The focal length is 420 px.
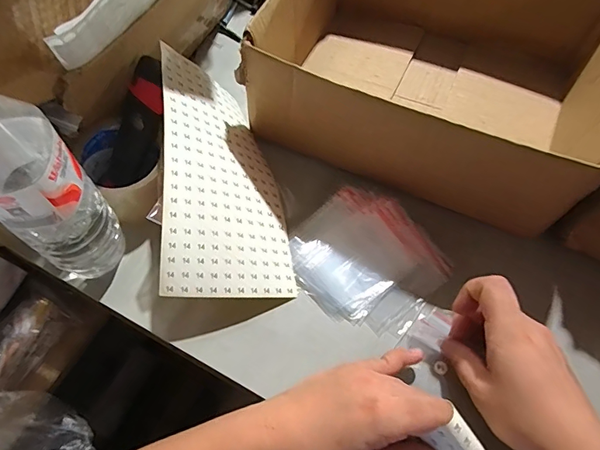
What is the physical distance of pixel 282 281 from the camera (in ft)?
1.25

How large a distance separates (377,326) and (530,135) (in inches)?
10.64

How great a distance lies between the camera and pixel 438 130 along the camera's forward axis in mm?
342

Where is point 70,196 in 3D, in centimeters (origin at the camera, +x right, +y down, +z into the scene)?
(-16.3, -2.0, 28.9)

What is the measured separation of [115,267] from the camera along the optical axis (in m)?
0.39

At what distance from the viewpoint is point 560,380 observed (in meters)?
0.28

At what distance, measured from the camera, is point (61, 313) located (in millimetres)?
420

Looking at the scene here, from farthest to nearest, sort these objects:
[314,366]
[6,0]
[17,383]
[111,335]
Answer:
[111,335] → [17,383] → [314,366] → [6,0]

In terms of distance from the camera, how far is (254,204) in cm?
38.9

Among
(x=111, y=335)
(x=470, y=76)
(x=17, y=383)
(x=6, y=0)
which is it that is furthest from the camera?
(x=111, y=335)

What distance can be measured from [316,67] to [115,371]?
584 millimetres

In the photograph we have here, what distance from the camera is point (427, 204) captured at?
1.395ft

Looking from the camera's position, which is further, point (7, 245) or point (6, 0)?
point (7, 245)

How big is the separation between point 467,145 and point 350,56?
0.24m

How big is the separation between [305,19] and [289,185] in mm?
189

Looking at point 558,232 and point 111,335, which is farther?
point 111,335

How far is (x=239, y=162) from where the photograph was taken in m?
0.40

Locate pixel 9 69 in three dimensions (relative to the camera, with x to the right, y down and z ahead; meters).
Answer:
(-0.210, -0.112, 0.288)

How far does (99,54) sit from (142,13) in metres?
0.06

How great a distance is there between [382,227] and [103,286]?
26.4 centimetres

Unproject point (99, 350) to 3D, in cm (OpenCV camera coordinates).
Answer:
(-32.6, 20.4, 66.1)

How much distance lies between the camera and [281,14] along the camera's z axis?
40.9 centimetres

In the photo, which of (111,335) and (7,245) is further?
(111,335)
